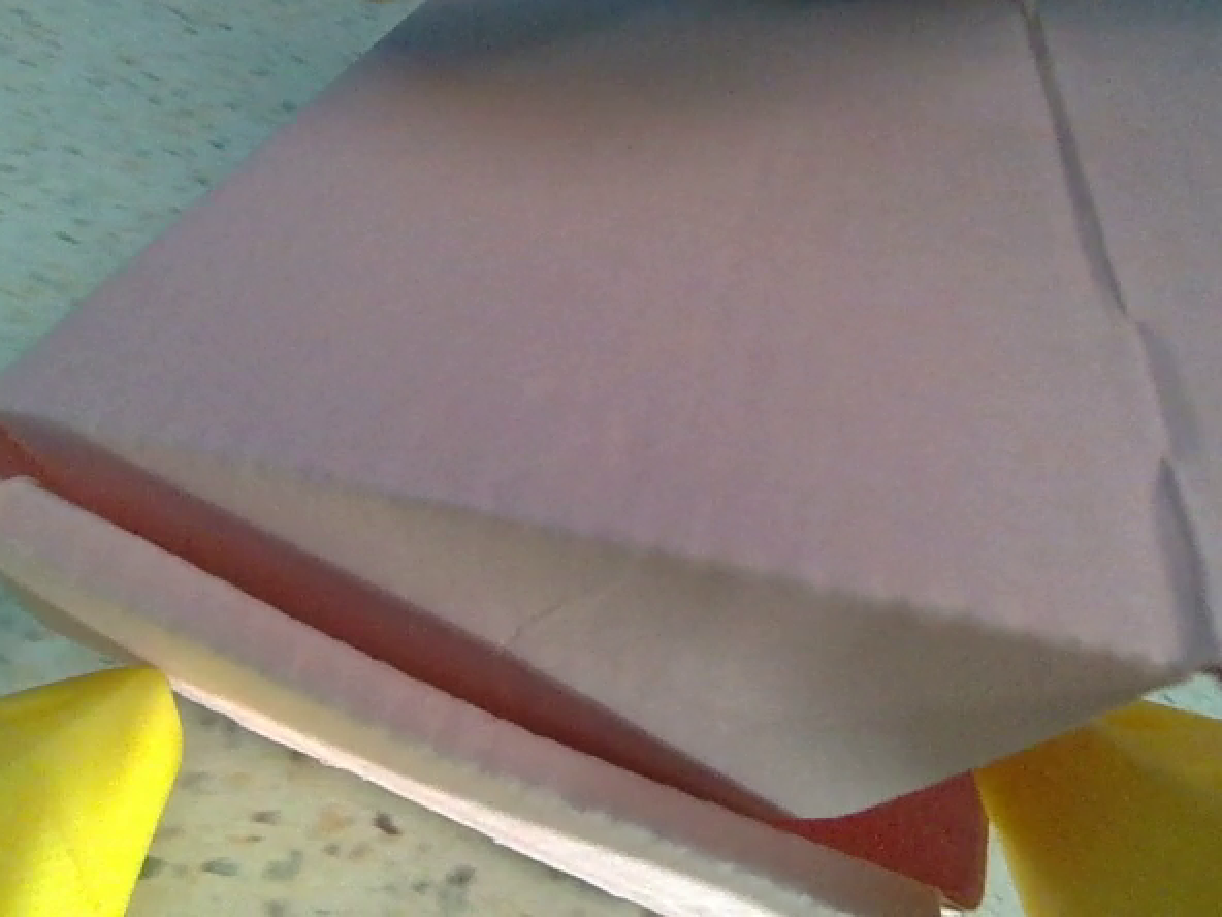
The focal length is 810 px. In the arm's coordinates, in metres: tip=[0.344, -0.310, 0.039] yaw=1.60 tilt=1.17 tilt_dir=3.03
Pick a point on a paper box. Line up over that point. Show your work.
Paper box: at (669, 420)
Going straight down, the gripper lands at: (572, 715)
Error right in the picture ~ -0.005 m, ignoring height (the point only appears right of the landing spot because of the viewpoint)
Error up in the picture ~ 0.012 m
Picture right, in the arm's axes = (cos(yaw), sin(yaw)) = (cos(1.60), sin(1.60)) = (-0.029, 1.000)
Picture up, in the arm's axes = (-sin(yaw), cos(yaw)) = (-1.000, -0.029)
Move = error right * picture right + error up * picture up = -0.005 * (-0.029, 1.000) + 0.012 * (-1.000, -0.029) = (-0.012, -0.005) m
Target = tip + move = (0.344, -0.310) + (-0.012, -0.005) = (0.332, -0.315) m
Length of the move = sqrt((-0.012)**2 + (-0.005)**2) = 0.013 m
Lined up before moving (within 0.02 m)? 0.013 < 0.02, so yes
